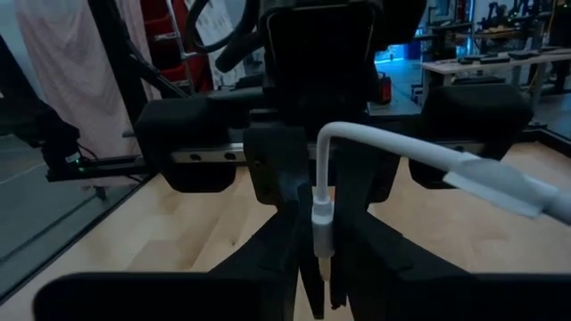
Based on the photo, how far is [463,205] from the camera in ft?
1.18

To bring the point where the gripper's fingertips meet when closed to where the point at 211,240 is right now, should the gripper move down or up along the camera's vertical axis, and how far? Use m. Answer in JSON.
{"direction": "down", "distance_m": 0.080}

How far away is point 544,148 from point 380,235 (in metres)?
0.55

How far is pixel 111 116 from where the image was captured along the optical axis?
1935mm

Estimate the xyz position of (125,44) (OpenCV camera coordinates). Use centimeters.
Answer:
(-28.5, -20.4, 50.0)

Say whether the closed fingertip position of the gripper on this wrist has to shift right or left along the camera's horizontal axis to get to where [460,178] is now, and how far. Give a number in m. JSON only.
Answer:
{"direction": "right", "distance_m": 0.026}

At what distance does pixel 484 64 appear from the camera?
2.06 metres

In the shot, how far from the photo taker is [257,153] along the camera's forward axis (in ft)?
0.46

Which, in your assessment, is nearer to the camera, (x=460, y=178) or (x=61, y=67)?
(x=460, y=178)

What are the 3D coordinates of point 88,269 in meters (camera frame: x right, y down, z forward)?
(-0.233, 0.127, 0.334)

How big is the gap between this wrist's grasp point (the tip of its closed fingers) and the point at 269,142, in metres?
0.04

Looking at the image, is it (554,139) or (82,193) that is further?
(82,193)

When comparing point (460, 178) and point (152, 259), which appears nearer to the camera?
point (460, 178)

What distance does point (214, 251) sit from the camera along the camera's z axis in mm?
336

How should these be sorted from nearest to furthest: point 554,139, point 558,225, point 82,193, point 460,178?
point 460,178
point 558,225
point 554,139
point 82,193

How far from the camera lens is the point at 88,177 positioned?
0.63 m

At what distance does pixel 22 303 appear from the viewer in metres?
0.30

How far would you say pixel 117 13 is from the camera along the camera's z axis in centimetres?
49.0

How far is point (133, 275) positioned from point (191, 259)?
324 millimetres

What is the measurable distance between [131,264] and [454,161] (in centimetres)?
37.0

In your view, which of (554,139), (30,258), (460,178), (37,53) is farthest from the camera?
(37,53)

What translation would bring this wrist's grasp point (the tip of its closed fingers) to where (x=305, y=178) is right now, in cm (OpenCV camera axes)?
(-0.3, -1.0, 2.1)

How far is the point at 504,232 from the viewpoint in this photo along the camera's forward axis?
303 millimetres

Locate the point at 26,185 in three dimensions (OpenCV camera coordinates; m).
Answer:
(-2.480, 0.238, 2.705)

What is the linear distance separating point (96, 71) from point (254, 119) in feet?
7.09

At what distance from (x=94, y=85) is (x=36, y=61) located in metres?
0.47

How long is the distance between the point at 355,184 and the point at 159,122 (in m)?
0.10
